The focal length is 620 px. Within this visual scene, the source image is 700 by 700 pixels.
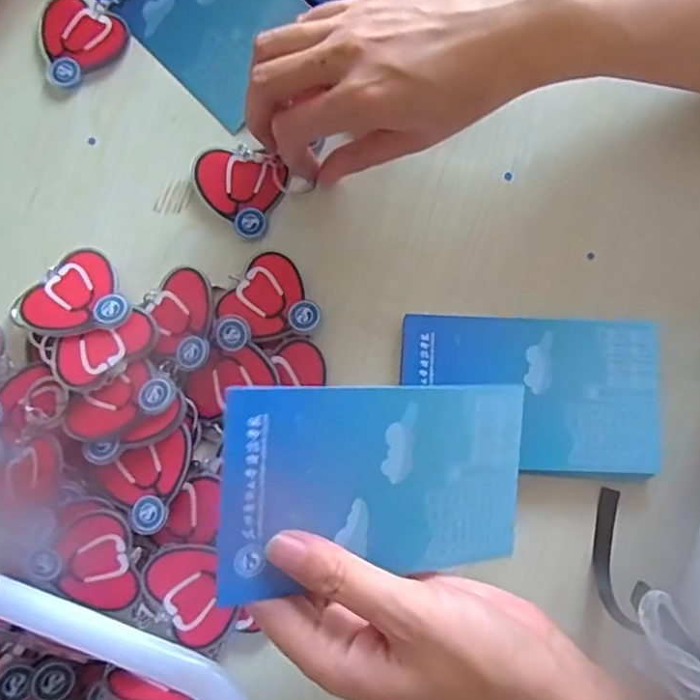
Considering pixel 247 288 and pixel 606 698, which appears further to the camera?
pixel 247 288

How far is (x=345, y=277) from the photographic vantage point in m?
0.345

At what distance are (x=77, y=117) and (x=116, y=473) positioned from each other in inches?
8.07

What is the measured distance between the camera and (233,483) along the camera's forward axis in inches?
9.06

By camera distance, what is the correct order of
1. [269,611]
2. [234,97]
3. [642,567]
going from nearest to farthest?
[269,611] < [642,567] < [234,97]

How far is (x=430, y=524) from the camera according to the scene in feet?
0.874

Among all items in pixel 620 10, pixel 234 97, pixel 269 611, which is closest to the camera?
pixel 269 611

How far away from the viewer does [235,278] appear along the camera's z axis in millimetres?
343

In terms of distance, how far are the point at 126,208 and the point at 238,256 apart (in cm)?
7.1

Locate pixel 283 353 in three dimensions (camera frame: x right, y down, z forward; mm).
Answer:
(-34, 2, 335)

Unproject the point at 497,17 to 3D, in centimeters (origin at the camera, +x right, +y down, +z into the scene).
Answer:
(6.7, -15.1, 27.5)

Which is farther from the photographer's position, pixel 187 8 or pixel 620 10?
pixel 187 8

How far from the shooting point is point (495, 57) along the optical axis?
282 mm

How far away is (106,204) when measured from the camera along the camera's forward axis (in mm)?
364

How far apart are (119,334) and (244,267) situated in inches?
2.87

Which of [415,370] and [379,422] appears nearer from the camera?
[379,422]

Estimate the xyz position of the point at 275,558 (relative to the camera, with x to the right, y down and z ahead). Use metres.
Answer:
(-0.027, 0.077, 0.235)

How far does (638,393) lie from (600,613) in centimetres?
11.2

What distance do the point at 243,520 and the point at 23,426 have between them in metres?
0.164

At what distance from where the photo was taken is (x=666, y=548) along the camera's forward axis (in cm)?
30.8

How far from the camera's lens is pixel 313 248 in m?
0.347

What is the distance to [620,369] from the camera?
1.037ft

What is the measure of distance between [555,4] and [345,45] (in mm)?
97
